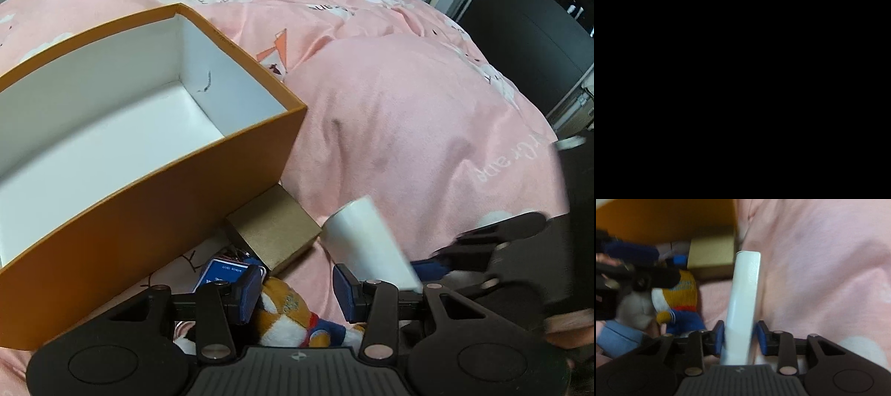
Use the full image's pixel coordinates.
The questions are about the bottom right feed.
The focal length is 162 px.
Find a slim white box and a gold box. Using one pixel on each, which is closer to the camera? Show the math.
Slim white box: pixel (746, 291), depth ≈ 13.2 cm
Gold box: pixel (711, 252), depth ≈ 19.2 cm
Comparison: 13.2 < 19.2
Closer to the camera: slim white box
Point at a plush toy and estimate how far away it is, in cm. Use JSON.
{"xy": [681, 291], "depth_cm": 17.3}
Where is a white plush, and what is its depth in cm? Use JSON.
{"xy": [634, 311], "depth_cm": 16.3}
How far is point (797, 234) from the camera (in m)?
0.136
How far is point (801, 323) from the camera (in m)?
0.119
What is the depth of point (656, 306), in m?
0.163
